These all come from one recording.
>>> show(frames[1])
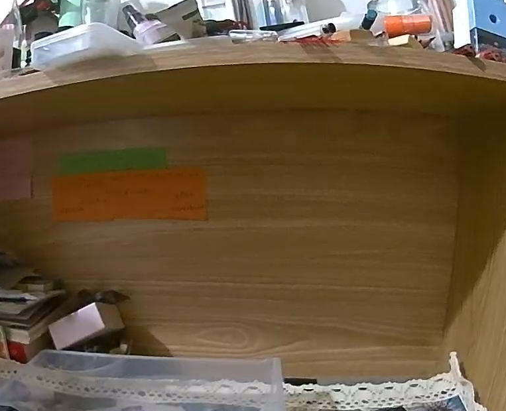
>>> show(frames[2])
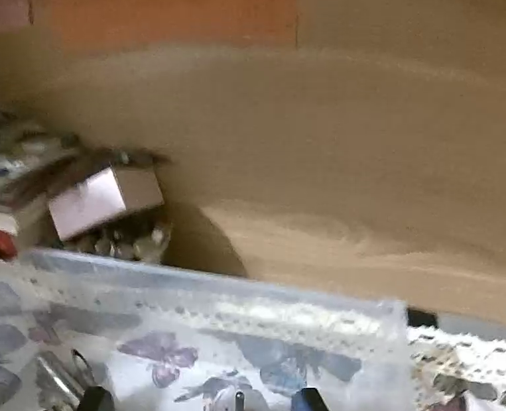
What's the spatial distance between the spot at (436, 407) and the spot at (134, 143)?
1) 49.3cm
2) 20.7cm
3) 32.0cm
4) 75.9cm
3) 32.0cm
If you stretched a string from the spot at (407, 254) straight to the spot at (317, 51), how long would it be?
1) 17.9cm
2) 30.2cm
1) 17.9cm
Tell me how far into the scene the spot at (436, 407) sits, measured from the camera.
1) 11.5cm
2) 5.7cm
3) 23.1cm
3) 23.1cm
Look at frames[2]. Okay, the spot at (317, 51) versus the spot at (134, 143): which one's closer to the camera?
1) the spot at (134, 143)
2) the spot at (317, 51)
2) the spot at (317, 51)
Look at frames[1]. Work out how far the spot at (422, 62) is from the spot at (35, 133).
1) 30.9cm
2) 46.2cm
2) 46.2cm
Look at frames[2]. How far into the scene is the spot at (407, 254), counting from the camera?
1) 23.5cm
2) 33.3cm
2) 33.3cm
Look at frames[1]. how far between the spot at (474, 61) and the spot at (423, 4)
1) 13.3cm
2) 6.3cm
1) 13.3cm
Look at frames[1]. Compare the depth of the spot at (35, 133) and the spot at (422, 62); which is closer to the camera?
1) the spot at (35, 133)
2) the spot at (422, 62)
2) the spot at (422, 62)
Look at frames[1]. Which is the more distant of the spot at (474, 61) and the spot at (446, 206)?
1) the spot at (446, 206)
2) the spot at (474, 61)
1) the spot at (446, 206)
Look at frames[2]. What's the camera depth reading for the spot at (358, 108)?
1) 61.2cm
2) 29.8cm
2) 29.8cm
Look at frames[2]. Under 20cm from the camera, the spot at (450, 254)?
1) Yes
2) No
2) No
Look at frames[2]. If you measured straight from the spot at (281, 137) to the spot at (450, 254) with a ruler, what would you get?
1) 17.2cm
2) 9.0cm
1) 17.2cm
